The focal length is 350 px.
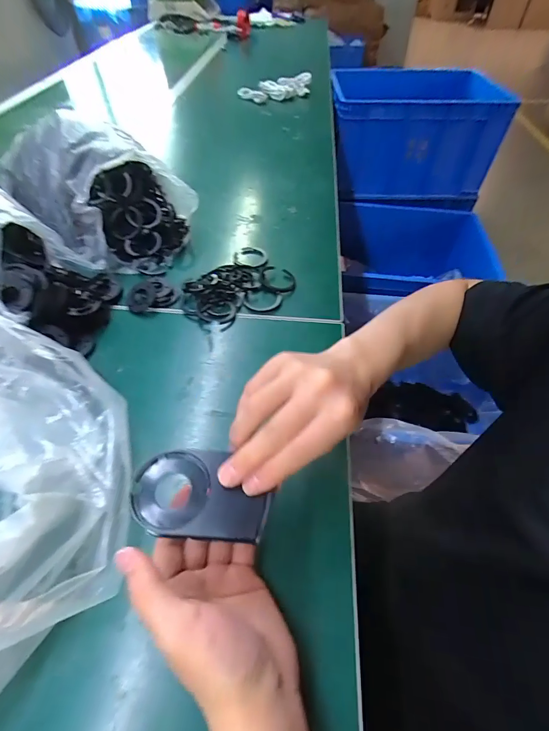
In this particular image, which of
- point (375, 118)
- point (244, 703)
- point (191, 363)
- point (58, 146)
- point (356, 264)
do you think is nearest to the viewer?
point (244, 703)

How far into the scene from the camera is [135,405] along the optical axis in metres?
0.373

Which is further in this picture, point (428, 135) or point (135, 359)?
point (428, 135)

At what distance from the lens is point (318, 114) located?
2.623 ft

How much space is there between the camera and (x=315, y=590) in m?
0.271

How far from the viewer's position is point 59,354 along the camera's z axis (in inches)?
13.76

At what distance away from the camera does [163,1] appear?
136.3 centimetres

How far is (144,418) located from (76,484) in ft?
0.316

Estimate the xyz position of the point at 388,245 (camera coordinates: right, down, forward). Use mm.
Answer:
(392, -413, 1211)

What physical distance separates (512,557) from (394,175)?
124.6cm

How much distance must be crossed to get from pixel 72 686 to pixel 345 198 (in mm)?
1313

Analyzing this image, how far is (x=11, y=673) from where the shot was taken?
0.224 m

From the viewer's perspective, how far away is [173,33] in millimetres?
1395

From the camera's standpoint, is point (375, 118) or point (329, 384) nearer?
point (329, 384)

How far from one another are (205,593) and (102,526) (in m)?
0.108

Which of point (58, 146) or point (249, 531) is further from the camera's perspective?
point (58, 146)

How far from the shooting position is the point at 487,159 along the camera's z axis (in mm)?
1225

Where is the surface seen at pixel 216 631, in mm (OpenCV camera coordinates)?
(-31, 143, 190)

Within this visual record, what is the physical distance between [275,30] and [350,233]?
3.294 feet

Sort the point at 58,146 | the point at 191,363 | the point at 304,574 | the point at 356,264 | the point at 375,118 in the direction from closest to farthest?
the point at 304,574
the point at 191,363
the point at 58,146
the point at 375,118
the point at 356,264

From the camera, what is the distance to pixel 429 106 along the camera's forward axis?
1.000 meters

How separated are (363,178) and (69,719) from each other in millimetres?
1348

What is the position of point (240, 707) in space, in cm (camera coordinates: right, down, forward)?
(-1.7, 17.4, 17.9)
